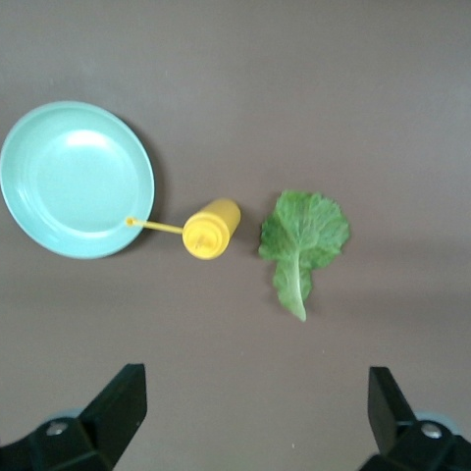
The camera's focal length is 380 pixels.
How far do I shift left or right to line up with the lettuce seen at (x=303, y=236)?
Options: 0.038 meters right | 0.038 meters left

0.038 meters right

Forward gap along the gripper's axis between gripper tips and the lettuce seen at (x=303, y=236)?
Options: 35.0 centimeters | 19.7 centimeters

35.0 centimeters

